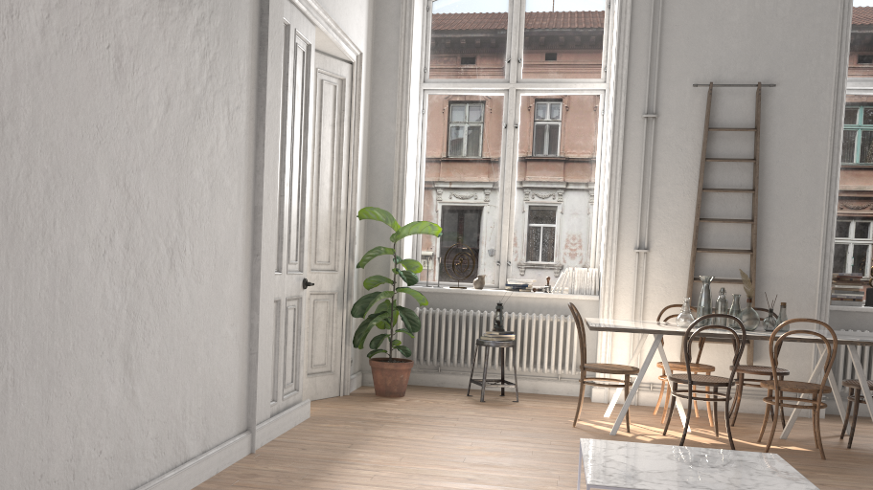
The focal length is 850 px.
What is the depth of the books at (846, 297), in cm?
741.2
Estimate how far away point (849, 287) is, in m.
7.408
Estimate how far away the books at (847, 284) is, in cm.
741.4
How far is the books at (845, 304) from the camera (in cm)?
741.7
